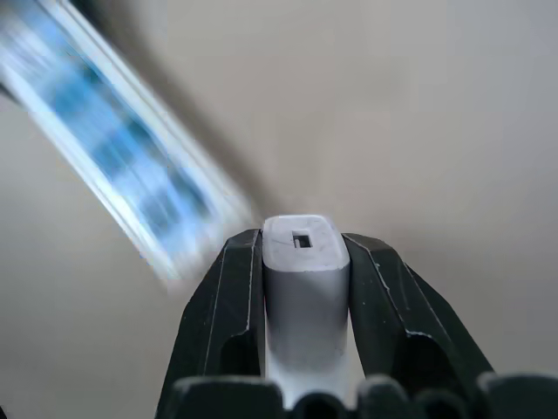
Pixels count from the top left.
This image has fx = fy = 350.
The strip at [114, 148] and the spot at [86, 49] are 55 mm apart.
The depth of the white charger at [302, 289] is 83 mm.
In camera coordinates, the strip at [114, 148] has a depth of 172 mm.
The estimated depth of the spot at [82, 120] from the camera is 172 mm.
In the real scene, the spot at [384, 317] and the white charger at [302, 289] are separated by 22 mm, point to point.
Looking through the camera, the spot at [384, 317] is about 66 mm away.
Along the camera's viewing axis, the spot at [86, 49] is 176 mm out.
